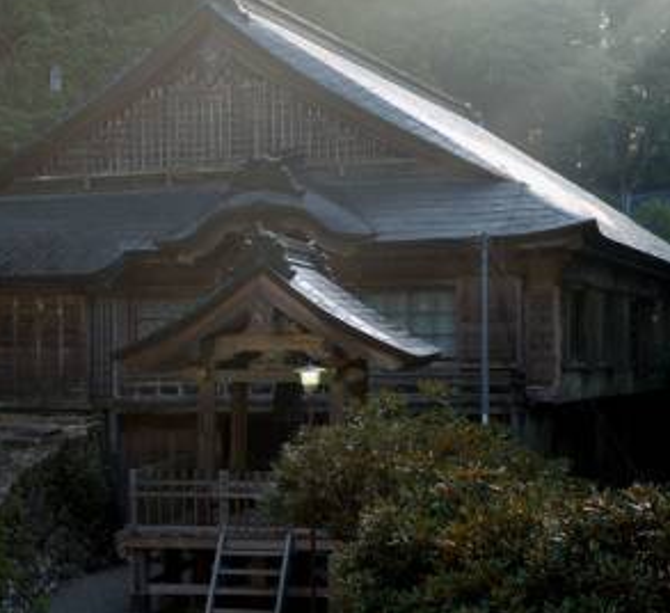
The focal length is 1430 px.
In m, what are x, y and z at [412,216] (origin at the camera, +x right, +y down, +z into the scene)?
(1.08, -1.27, 20.02)

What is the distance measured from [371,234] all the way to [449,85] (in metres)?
24.4

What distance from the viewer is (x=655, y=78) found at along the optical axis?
56647 mm

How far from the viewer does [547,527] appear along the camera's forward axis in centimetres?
870

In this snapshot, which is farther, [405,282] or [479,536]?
[405,282]

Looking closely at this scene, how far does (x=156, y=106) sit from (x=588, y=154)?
105ft

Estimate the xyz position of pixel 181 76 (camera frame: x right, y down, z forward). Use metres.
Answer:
(-2.49, -3.73, 22.97)

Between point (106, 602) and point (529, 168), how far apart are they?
1430 centimetres

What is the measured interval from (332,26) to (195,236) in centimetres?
2210

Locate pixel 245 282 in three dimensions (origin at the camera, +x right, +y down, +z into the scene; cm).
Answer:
(-98, -27, 1578)

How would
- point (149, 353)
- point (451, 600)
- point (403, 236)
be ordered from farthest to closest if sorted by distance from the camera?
1. point (403, 236)
2. point (149, 353)
3. point (451, 600)

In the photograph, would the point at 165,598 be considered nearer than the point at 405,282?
Yes

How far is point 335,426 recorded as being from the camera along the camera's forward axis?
46.5 ft

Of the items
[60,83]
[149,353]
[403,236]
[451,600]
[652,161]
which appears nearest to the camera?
[451,600]

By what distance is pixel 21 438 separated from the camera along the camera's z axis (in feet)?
60.6

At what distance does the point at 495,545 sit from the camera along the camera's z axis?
9208mm

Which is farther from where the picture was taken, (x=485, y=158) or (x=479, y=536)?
(x=485, y=158)

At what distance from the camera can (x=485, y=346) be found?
18.7m

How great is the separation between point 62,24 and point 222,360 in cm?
1914

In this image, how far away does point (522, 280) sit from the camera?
1976 cm

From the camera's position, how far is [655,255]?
2484cm

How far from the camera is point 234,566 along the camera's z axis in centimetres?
1723

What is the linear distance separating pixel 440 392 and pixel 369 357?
859 millimetres
